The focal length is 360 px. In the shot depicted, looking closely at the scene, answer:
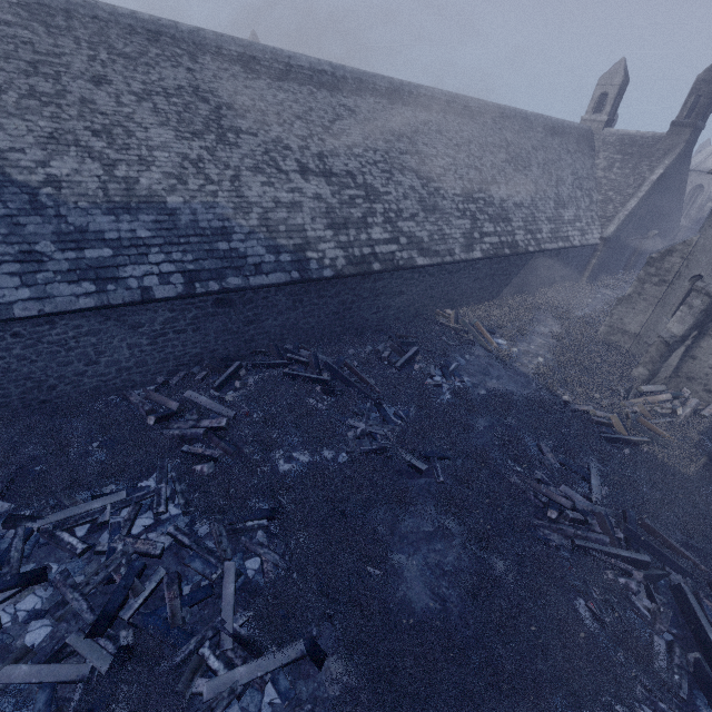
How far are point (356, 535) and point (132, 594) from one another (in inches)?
152

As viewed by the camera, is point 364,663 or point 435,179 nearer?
point 364,663

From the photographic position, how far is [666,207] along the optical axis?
1010 inches

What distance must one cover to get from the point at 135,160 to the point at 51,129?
70.0 inches

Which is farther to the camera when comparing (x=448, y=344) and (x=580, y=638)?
(x=448, y=344)

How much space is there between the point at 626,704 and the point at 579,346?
1251 cm

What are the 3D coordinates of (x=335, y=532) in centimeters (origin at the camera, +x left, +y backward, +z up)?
(41, -704, -348)

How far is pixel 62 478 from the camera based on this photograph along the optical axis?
7.25m

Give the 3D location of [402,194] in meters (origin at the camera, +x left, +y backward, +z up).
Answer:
(-1.88, -14.53, 6.61)

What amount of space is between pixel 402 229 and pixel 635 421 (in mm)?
10172

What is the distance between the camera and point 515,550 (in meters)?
7.38

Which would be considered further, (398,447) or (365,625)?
(398,447)

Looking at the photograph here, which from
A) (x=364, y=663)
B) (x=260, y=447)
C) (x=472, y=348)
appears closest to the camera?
(x=364, y=663)

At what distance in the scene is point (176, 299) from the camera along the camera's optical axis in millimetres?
9234

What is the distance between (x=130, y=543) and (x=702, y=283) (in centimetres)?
1722

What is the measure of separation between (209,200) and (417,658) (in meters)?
11.5

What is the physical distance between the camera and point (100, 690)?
15.6 ft

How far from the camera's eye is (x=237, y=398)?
10000 millimetres

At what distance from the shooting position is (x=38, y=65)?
356 inches

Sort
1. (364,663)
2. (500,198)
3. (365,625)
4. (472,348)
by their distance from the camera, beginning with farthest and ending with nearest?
(500,198) → (472,348) → (365,625) → (364,663)

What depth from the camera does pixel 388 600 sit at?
6.14 metres

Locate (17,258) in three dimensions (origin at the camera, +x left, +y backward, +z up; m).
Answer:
(7.38, -7.76, 2.12)

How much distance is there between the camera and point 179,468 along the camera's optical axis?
7988mm
